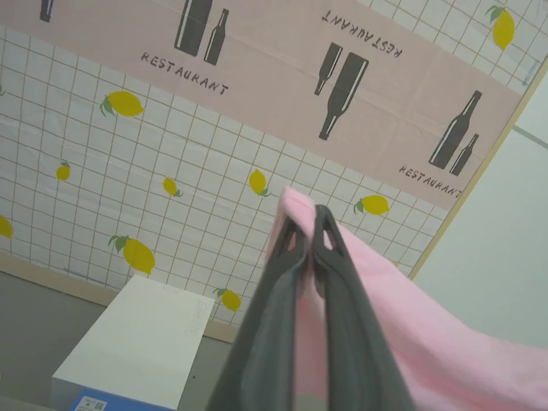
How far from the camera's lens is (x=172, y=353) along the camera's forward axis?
0.60 metres

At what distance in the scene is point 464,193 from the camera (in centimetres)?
63.5

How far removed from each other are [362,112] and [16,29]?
0.70 m

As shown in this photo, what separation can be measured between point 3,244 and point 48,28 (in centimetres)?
54.0

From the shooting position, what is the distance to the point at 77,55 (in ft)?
1.81

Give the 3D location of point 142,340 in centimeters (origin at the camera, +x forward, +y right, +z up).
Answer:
(60.6, -27.1, -28.0)

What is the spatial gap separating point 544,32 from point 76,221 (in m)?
1.12

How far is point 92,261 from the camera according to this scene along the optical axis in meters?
0.74

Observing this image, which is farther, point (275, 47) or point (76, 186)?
point (76, 186)

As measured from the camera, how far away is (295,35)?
0.53m

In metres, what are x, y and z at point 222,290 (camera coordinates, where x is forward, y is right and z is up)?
(0.760, -0.135, -0.224)

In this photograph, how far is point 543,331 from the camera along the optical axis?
1034mm

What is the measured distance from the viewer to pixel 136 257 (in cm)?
73.1

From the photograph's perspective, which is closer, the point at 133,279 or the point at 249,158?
the point at 249,158

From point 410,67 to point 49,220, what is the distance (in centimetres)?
88.9

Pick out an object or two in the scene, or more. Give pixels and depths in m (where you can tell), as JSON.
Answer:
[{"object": "white box", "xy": [133, 342], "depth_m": 0.596}, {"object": "cloth", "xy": [448, 359]}, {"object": "lemon-patterned wall", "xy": [105, 171], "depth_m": 0.645}]

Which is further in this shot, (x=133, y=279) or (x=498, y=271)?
(x=498, y=271)

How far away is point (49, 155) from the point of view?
24.98 inches
